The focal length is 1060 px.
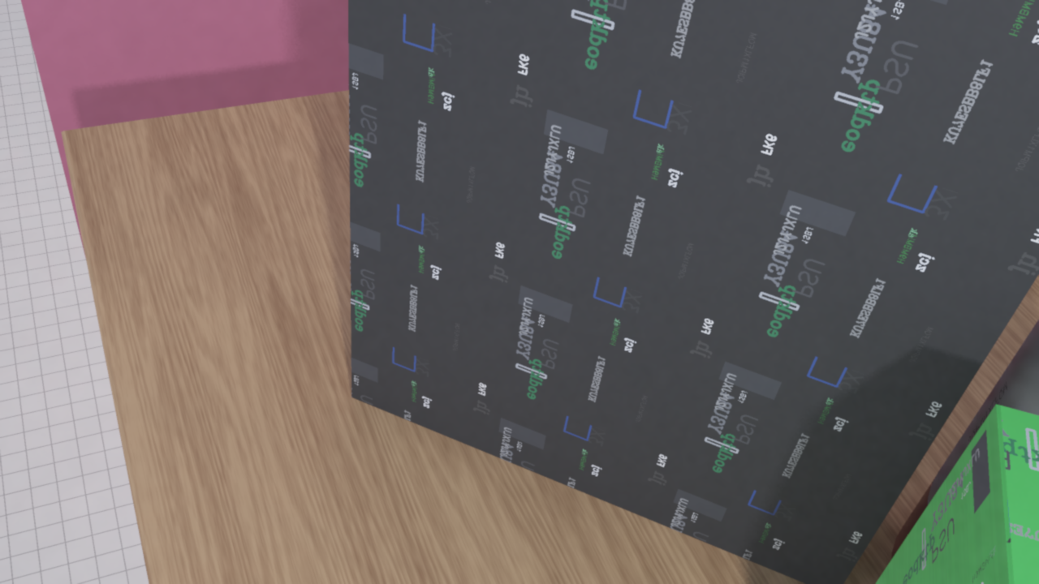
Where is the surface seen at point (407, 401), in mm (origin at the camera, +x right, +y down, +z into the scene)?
(-48, 47, 451)

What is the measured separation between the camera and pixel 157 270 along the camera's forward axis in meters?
0.51

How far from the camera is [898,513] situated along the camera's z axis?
0.45 metres

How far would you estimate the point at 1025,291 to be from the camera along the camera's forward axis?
0.30 metres

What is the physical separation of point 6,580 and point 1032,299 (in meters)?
1.20

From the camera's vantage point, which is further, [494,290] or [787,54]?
[494,290]

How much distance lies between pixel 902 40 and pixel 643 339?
0.14m

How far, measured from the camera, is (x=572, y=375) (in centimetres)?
39.9

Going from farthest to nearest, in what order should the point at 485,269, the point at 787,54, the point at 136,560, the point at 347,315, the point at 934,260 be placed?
1. the point at 136,560
2. the point at 347,315
3. the point at 485,269
4. the point at 934,260
5. the point at 787,54

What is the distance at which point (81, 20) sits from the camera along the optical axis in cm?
73.2

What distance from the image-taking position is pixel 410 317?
1.360 feet

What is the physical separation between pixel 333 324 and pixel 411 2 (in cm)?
21.1

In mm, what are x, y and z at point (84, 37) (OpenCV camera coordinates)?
(-304, -178, 741)

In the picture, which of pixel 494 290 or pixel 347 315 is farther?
pixel 347 315

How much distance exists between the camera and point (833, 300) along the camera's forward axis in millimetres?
329

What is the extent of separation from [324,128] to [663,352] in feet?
0.99

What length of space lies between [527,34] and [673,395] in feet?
0.47

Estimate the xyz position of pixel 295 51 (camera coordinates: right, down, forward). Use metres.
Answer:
(-0.172, -0.185, 0.815)

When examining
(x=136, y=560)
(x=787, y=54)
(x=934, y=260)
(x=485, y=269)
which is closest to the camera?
(x=787, y=54)

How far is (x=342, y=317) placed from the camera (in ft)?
1.64

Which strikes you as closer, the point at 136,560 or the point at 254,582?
the point at 254,582

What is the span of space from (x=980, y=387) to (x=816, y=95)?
283 mm

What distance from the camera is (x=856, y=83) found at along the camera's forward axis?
0.28 metres
